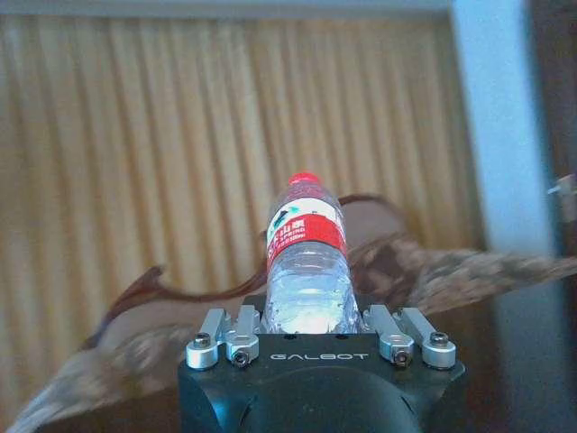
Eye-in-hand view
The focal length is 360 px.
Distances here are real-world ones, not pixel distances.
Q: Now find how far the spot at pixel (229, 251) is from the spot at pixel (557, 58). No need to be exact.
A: 206 cm.
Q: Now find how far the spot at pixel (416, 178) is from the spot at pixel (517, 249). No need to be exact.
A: 82 cm.
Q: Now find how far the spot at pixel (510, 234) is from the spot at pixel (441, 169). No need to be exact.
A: 75 cm.
